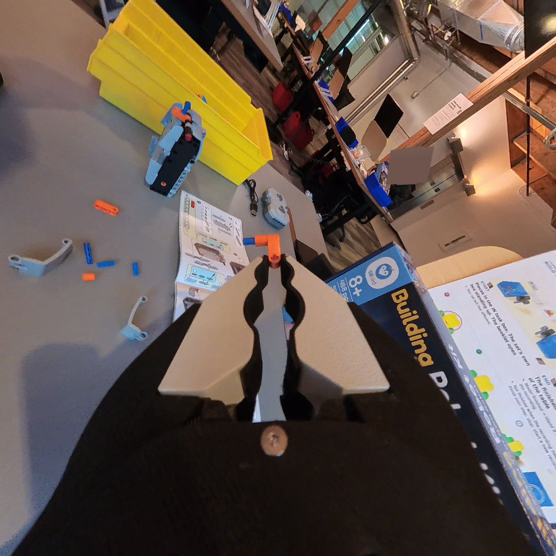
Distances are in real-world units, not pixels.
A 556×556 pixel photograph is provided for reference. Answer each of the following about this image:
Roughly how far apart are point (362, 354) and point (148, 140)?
477mm

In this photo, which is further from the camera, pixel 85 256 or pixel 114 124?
pixel 114 124

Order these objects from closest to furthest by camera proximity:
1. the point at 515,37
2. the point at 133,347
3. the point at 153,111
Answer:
the point at 133,347 < the point at 153,111 < the point at 515,37

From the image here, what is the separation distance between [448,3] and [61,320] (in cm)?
614.5

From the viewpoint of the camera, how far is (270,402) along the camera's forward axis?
12.89 inches

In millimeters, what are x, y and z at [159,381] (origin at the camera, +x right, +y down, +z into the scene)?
(-34, 29, 66)

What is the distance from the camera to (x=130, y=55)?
0.317 m

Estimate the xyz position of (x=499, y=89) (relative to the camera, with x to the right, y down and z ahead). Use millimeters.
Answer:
(2425, -2067, 2552)

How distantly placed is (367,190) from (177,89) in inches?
81.80

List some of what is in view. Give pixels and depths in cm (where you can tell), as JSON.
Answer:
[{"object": "USB cable", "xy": [252, 198]}, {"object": "open instruction booklet", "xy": [207, 249], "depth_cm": 35.8}, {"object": "orange L-shaped connector", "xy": [272, 245], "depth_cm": 14.6}, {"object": "orange beam", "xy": [106, 207], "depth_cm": 27.7}, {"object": "grey remote", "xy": [275, 209], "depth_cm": 53.9}]

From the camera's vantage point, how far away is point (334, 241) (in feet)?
9.975

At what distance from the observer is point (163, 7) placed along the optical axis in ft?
4.367

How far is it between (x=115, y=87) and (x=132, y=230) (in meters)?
0.236

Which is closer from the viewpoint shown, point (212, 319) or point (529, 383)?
point (212, 319)

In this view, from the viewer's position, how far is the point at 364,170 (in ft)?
7.965

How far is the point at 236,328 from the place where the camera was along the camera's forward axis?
0.084m

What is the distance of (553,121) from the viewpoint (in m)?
3.688

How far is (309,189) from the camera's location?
3.094 meters
